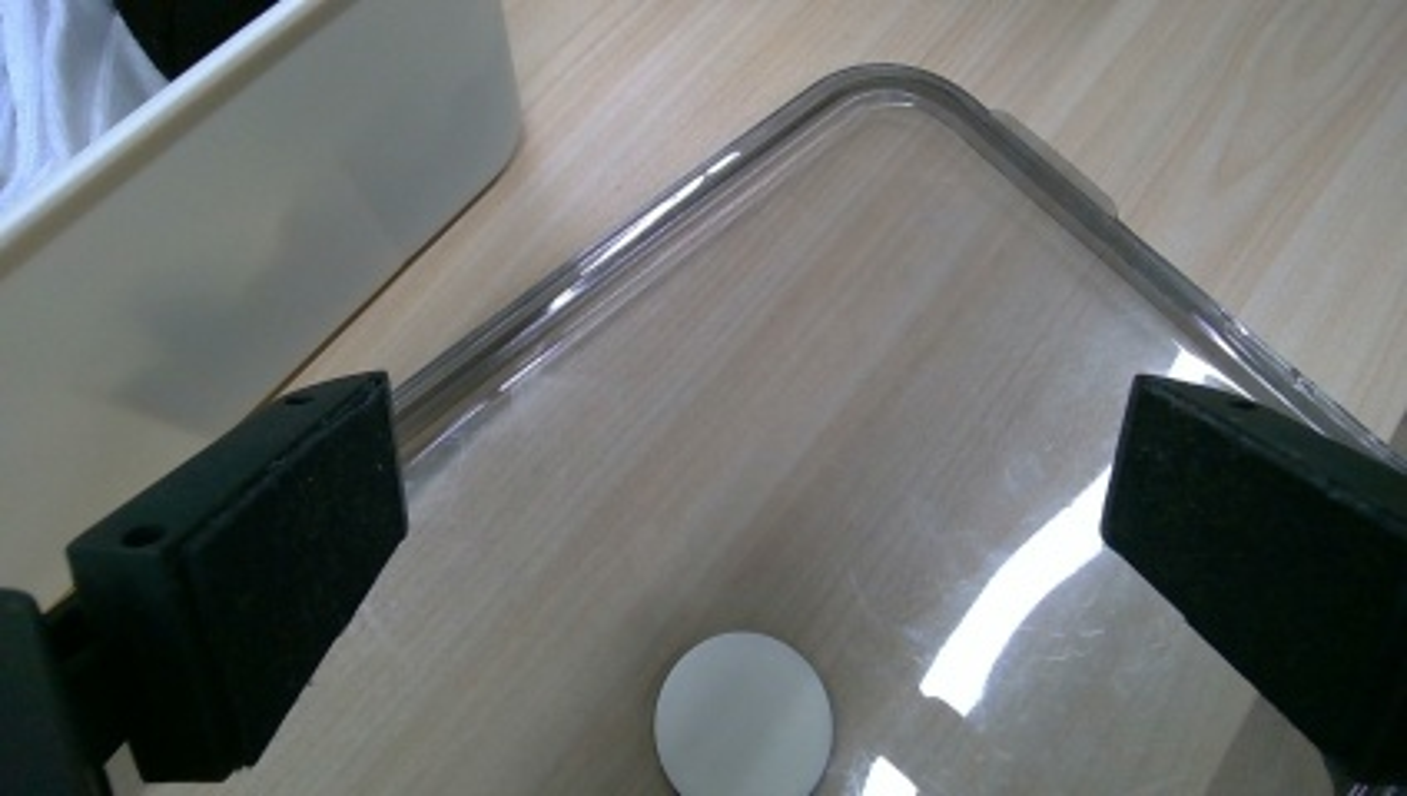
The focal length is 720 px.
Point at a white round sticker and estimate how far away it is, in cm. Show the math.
Pixel: (748, 718)
Endpoints: (655, 713), (831, 713)
Size in pixels = 831 - 655 = 176 px
Physical size ~ 3.4 cm
Depth = focal length * physical size / size in pixels = 720 * 3.4 / 176 = 13.9 cm
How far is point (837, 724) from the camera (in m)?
0.143
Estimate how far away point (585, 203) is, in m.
0.183
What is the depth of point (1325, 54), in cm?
20.5
